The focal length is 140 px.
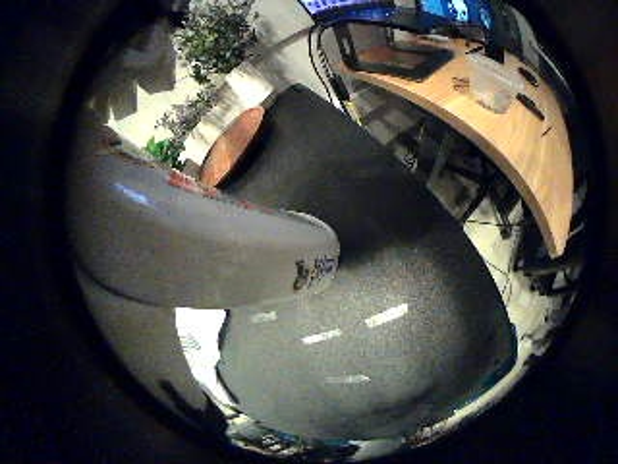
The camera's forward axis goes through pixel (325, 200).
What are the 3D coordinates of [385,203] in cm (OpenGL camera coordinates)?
(6.1, -0.8, -15.0)

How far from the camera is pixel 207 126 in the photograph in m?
0.34

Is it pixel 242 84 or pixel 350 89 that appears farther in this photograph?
pixel 350 89

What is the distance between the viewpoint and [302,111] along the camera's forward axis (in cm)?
30.2

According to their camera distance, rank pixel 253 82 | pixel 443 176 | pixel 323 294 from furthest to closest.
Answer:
pixel 443 176, pixel 253 82, pixel 323 294

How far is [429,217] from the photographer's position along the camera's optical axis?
126mm

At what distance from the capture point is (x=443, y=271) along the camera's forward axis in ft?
0.33

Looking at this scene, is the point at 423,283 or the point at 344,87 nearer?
the point at 423,283

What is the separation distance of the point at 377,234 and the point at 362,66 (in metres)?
0.42

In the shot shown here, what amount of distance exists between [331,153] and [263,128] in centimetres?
25.1

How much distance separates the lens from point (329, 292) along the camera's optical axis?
0.439ft

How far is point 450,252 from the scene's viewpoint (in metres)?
0.10

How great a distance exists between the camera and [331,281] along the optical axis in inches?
5.32

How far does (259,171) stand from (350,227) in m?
0.21

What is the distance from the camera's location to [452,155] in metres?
0.78

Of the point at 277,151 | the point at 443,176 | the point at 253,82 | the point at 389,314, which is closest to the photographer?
the point at 389,314

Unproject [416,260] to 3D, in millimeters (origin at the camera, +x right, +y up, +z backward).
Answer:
(83, -60, -117)

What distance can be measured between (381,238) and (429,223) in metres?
0.05

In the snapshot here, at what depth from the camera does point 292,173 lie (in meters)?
0.23

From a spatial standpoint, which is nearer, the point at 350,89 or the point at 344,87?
the point at 344,87

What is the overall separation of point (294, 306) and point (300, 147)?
236mm

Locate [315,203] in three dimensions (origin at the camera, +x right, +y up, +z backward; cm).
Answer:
(-1.6, -0.9, -18.4)

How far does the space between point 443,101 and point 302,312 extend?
384 millimetres
